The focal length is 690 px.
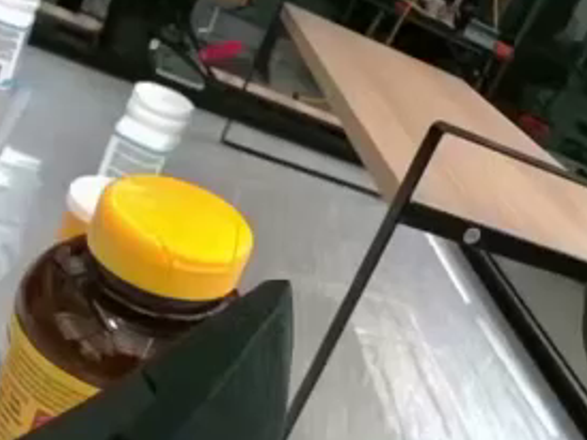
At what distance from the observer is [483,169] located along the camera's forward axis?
358 millimetres

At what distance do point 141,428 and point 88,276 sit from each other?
5.79 inches

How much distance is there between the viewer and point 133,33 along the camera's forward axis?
0.713 meters

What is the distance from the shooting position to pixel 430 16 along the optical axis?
13.523 ft

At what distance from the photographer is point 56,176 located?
1.588 feet

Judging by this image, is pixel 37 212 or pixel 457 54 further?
pixel 457 54

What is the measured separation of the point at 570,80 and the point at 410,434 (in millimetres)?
4511

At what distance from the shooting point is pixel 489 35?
4.232 metres

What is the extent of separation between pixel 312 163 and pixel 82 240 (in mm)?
522

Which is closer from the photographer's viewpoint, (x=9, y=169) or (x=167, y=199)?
(x=167, y=199)

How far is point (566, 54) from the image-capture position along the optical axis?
4366 mm

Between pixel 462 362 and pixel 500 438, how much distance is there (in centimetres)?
7.6

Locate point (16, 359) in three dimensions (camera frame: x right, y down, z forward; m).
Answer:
(-0.076, 0.039, 0.205)

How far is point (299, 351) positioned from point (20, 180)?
0.205 meters

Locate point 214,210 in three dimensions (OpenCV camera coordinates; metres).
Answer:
(-0.024, -0.003, 0.225)

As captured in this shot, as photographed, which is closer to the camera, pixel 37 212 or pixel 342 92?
pixel 342 92

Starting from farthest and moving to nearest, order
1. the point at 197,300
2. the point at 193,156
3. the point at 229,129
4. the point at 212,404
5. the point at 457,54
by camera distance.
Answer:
the point at 457,54 → the point at 229,129 → the point at 193,156 → the point at 197,300 → the point at 212,404

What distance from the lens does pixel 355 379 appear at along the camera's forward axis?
0.430 meters

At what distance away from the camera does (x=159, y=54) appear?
732 millimetres

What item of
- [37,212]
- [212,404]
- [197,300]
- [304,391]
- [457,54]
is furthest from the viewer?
[457,54]

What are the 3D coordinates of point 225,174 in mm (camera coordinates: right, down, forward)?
(-56, -40, 611)

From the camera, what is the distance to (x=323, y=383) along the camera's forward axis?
0.417 meters

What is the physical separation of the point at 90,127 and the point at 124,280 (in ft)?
1.327
